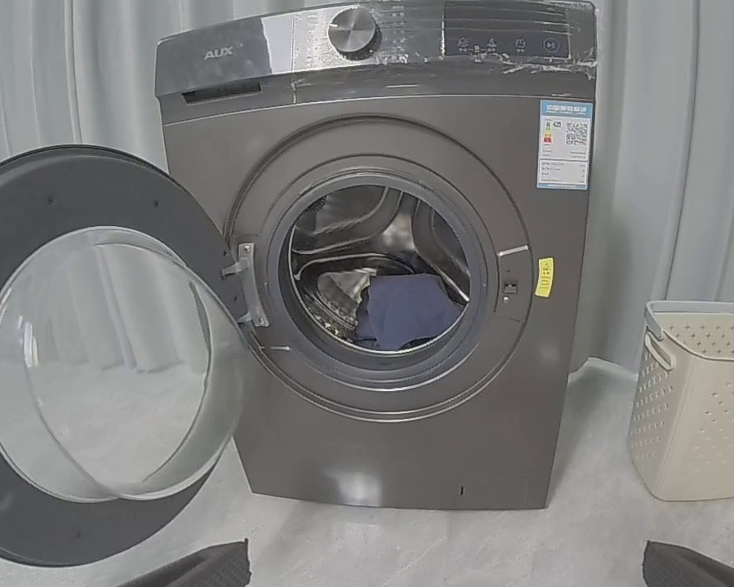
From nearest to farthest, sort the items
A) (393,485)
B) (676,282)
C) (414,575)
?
(414,575)
(393,485)
(676,282)

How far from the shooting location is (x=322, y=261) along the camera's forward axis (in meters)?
0.932

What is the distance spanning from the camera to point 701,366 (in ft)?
1.820

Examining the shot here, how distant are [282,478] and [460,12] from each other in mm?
821

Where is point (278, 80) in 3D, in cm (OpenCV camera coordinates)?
(-11.9, -27.4, 52.6)

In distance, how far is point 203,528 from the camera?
764 mm

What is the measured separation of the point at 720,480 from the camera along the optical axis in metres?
0.608

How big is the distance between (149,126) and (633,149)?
1302 millimetres

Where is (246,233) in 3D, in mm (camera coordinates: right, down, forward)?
(-177, -88, 626)

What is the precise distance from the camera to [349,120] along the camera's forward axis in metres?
0.535

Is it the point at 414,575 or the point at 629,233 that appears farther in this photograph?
the point at 629,233

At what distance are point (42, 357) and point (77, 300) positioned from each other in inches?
12.91

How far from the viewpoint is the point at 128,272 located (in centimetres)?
128.2

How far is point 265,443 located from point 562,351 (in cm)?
54.6

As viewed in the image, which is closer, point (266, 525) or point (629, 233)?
point (266, 525)

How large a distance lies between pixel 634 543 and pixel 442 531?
36.5cm

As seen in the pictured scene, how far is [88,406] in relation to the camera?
123.4cm

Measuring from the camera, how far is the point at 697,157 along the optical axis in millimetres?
906

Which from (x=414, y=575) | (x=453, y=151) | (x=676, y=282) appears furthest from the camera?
(x=676, y=282)

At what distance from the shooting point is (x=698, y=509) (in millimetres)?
622

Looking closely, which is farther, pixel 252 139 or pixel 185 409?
pixel 185 409

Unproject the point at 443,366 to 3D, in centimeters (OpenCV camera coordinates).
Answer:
(11.6, 11.0, 63.4)

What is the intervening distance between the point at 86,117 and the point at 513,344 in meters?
1.288
